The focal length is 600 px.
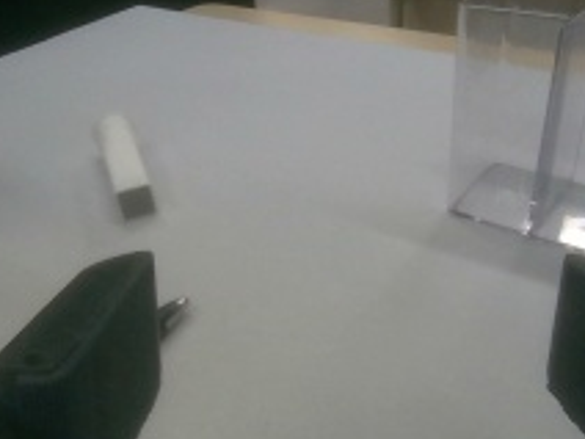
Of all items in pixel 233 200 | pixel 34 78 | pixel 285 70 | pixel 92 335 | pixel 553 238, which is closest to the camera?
pixel 92 335

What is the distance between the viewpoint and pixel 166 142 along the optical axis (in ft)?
1.291

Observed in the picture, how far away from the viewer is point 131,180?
1.036 ft

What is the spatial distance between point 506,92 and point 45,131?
1.038ft

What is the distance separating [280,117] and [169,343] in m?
0.209

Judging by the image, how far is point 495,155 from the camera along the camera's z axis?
267 mm

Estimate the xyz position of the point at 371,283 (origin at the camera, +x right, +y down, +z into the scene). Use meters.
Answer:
(0.035, 0.028, 0.262)

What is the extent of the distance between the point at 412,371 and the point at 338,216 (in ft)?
0.351

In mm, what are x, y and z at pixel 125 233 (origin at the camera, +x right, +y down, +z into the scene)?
(-86, 7, 312)

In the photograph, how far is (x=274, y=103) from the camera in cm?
42.7

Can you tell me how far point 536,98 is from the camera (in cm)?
24.3

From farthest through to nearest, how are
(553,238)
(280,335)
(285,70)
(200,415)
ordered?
(285,70), (553,238), (280,335), (200,415)

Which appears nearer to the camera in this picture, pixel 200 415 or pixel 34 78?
pixel 200 415

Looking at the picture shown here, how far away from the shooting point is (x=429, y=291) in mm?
254

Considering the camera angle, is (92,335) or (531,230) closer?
(92,335)

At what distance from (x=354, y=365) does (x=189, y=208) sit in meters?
0.143

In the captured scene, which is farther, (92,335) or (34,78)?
(34,78)

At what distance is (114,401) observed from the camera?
2.99 inches

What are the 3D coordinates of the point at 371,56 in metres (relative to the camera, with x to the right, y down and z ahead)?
(0.063, -0.130, 0.487)

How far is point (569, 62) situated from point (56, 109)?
36.3 centimetres

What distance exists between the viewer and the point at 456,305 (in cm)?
24.6

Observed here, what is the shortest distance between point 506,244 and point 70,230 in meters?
0.221

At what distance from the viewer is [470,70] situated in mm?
254
